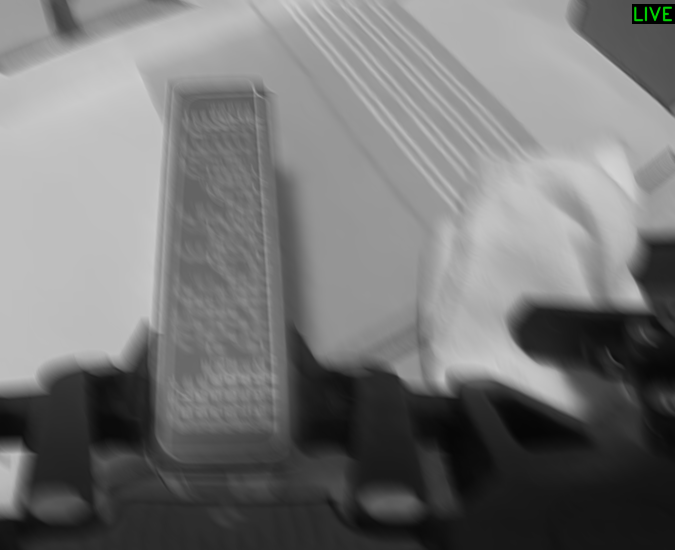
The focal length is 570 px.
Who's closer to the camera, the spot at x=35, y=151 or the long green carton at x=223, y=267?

long green carton at x=223, y=267

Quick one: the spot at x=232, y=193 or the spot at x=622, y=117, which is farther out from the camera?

spot at x=622, y=117

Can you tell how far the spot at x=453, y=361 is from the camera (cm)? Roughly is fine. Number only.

18

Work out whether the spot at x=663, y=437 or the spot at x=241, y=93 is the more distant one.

spot at x=241, y=93

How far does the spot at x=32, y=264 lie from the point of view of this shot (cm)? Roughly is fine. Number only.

19

